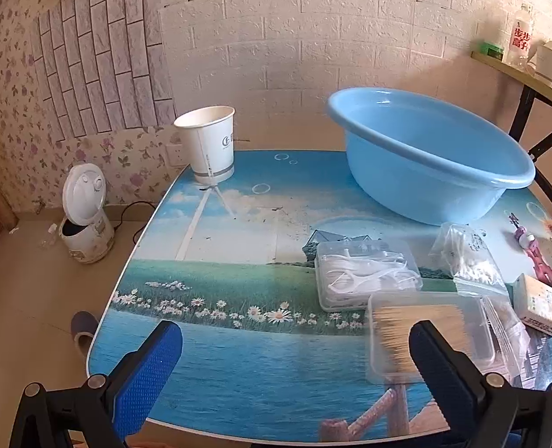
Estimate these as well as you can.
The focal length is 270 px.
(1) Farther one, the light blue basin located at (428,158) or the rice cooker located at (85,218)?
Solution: the rice cooker
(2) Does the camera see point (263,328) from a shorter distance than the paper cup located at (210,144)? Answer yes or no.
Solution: yes
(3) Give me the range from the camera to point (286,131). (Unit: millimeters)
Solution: ~796mm
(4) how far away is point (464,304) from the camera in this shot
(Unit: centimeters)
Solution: ~15.9cm
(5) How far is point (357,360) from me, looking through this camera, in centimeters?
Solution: ~16.1cm
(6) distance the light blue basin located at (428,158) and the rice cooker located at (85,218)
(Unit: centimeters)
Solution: ~102.6cm
